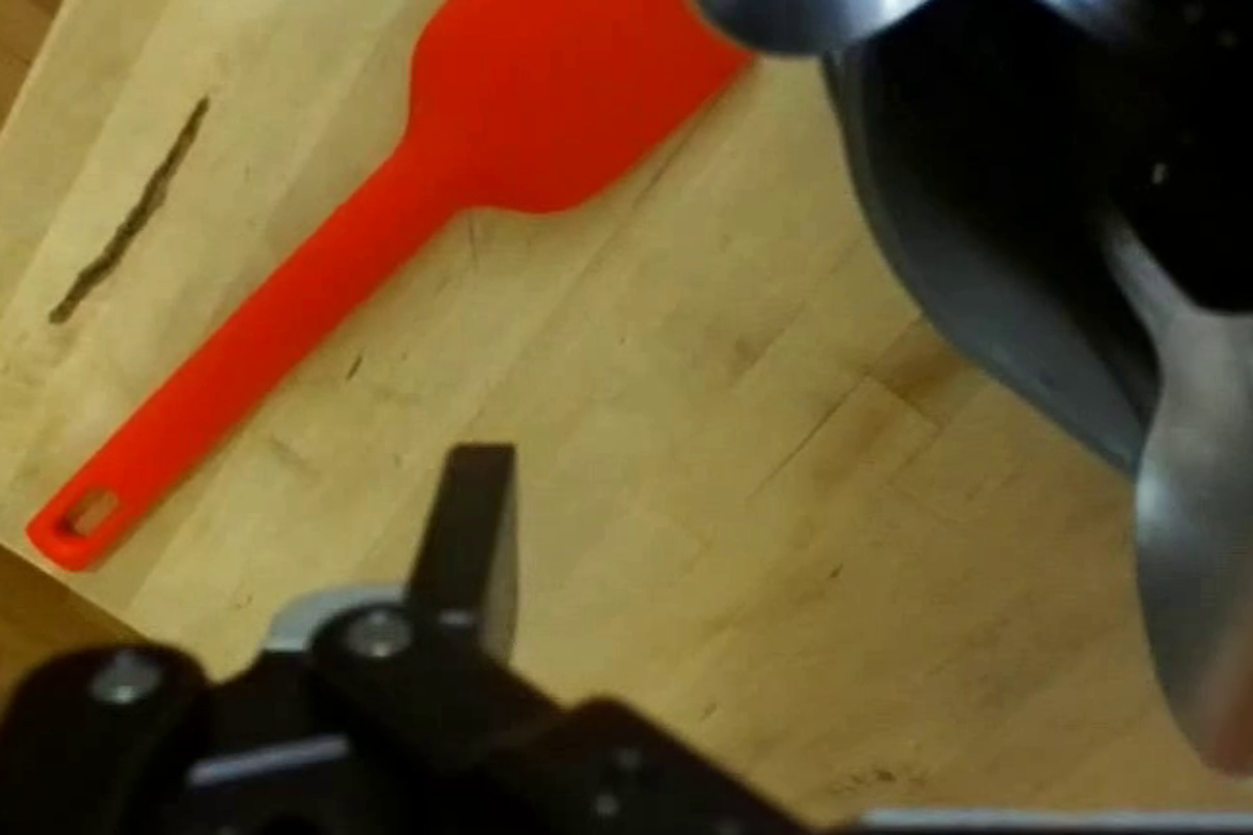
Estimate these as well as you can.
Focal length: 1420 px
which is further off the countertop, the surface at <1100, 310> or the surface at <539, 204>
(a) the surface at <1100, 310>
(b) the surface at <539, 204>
a
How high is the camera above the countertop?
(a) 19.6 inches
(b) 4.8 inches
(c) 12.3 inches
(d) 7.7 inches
c
